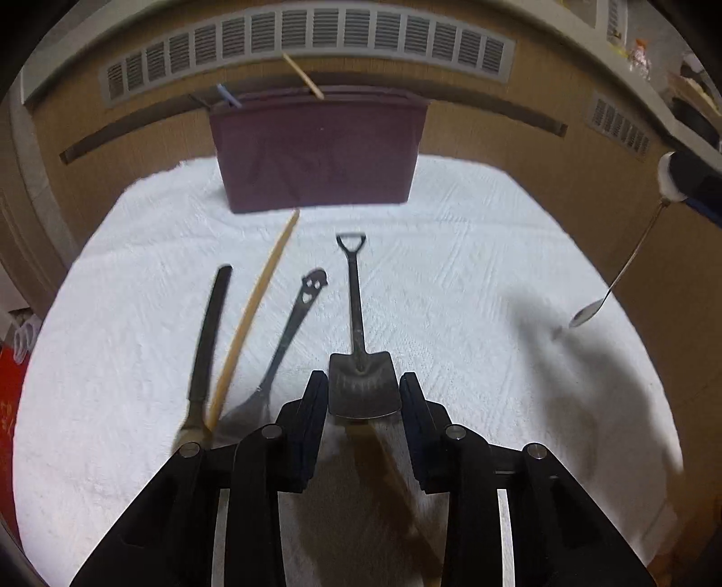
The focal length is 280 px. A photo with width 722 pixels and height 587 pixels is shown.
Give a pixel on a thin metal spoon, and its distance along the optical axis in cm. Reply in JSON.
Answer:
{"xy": [586, 313], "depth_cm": 16.9}

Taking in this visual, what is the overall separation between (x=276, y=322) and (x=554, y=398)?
0.602 feet

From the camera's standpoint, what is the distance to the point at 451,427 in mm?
78

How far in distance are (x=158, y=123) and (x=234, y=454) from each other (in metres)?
0.424

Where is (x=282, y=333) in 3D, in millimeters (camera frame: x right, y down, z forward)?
(-47, 17, 159)

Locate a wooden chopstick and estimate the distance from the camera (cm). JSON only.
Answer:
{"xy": [249, 315], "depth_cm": 16.4}

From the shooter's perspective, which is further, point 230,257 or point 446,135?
point 446,135

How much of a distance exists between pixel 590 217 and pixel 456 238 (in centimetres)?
52.8

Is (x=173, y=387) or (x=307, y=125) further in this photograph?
(x=307, y=125)

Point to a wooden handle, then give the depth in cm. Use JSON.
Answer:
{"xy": [388, 461], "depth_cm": 11.6}

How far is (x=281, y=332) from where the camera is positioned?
0.522ft

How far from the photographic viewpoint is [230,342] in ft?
0.496

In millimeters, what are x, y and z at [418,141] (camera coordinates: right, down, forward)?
(50, -146, 213)

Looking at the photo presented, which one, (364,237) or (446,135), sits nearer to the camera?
(364,237)

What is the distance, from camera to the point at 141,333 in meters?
0.146

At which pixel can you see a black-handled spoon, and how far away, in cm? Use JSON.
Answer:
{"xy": [208, 334], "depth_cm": 15.1}

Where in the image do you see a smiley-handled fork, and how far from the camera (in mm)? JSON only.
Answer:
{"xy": [293, 330], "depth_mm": 161}

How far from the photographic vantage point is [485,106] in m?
0.304

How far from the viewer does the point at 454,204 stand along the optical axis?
27.2cm

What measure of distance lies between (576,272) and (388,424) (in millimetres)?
245

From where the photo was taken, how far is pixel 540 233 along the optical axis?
0.255m

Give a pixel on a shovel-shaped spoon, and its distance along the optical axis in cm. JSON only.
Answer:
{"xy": [357, 316], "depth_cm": 17.1}

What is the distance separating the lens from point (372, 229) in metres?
0.229
